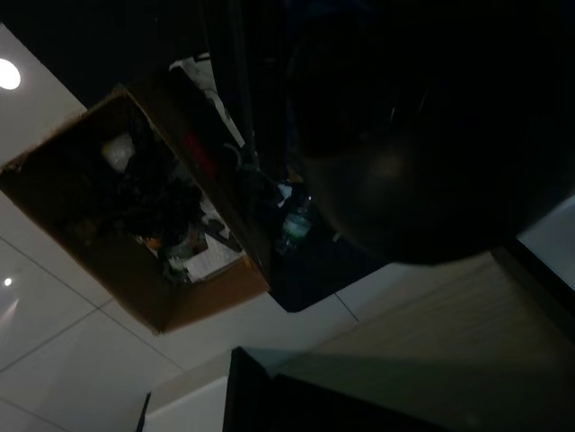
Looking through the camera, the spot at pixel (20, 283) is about 0.799 metres away.
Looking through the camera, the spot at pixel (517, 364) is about 1.047 metres away.
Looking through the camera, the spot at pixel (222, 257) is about 0.712 metres away.
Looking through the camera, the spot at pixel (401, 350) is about 1.003 metres away.
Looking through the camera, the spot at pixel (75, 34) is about 0.567 metres away.
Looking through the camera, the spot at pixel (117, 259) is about 0.663 metres away.
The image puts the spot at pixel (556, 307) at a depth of 0.659 metres.
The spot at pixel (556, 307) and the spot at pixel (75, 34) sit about 0.995 metres from each other.
